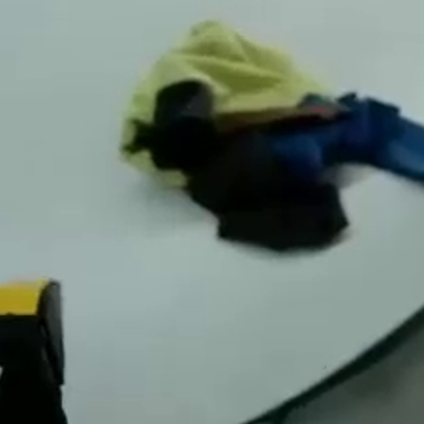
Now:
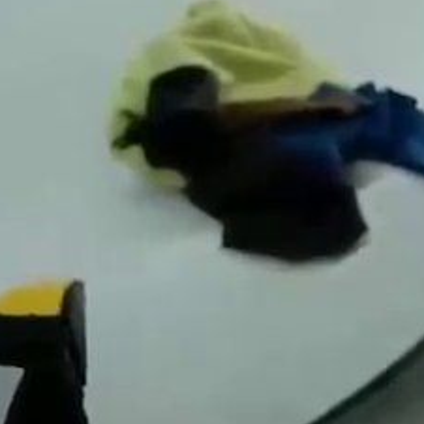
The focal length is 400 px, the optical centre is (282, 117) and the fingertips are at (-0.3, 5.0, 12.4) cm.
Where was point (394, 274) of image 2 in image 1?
[375, 266]
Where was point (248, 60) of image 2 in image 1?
[241, 75]
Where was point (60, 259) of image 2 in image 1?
[60, 256]
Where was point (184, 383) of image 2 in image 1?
[176, 359]
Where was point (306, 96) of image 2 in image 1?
[294, 106]
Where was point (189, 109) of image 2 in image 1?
[185, 117]
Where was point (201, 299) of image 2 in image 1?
[196, 284]
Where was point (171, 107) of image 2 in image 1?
[172, 116]
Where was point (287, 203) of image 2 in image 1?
[276, 200]
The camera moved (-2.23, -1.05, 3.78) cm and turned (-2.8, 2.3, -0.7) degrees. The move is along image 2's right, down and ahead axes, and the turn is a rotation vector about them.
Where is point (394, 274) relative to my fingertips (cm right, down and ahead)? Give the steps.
Match in image 1: (375, 266)
Lens distortion: too large to triangulate
Depth ≈ 27.2 cm
Right of the camera ≈ 8.4 cm
Down from the camera ≈ 11.7 cm
From the fingertips = (right, down, depth) - fingertips = (8.4, 11.7, 27.2) - (-0.3, 5.0, 12.4) = (8.7, 6.7, 14.8) cm
If I closed now, would that point be between the fingertips? no
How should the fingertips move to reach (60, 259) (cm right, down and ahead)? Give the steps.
Match in image 1: (60, 256)
Lens distortion: too large to triangulate
Depth ≈ 23.3 cm
Right of the camera ≈ -15.4 cm
Down from the camera ≈ 9.9 cm
From the fingertips = (right, down, depth) - fingertips = (-15.4, 9.9, 23.3) - (-0.3, 5.0, 12.4) = (-15.1, 4.9, 10.9) cm
If I closed now, would that point be between the fingertips? no
